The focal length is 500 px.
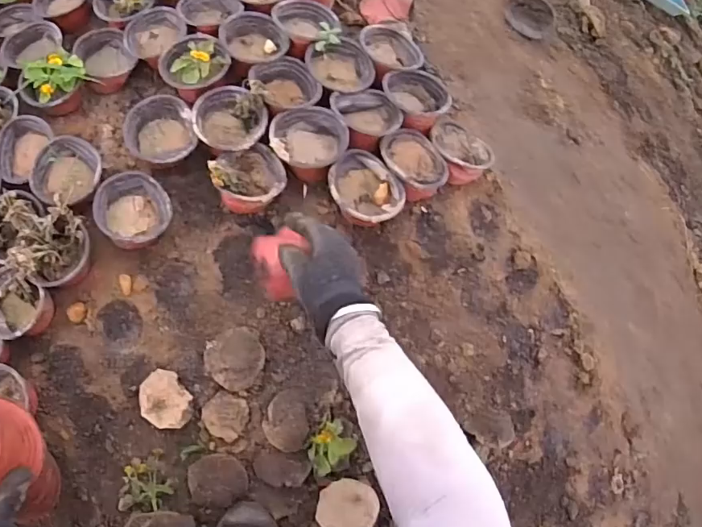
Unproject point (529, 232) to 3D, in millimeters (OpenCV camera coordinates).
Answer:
(292, -58, 768)

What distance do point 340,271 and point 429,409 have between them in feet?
0.516

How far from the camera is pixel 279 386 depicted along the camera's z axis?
597mm

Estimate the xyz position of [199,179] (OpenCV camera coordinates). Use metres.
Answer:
(-0.208, -0.122, 0.676)

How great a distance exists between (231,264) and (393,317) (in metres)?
0.229

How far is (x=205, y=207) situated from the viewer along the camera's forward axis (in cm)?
66.9

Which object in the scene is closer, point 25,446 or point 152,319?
point 25,446

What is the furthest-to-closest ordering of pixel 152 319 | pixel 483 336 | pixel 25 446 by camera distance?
pixel 483 336 > pixel 152 319 > pixel 25 446

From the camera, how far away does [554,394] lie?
0.708 metres

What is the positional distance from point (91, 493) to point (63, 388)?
14.9 centimetres

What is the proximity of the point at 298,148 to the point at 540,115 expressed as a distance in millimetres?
478

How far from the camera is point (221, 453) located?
0.566 m

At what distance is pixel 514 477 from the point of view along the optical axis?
0.651 m

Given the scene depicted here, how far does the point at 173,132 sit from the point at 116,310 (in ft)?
0.870

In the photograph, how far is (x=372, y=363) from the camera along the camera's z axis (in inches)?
17.01

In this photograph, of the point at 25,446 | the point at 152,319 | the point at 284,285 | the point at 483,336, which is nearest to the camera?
the point at 25,446

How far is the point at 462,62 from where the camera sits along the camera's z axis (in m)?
0.842

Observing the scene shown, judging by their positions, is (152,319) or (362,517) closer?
(362,517)

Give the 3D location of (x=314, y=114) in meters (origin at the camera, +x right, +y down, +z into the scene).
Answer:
(-0.040, -0.201, 0.654)

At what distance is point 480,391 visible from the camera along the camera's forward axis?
644 millimetres

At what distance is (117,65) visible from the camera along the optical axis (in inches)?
26.05

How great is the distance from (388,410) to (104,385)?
394 mm

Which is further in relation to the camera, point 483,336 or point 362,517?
point 483,336
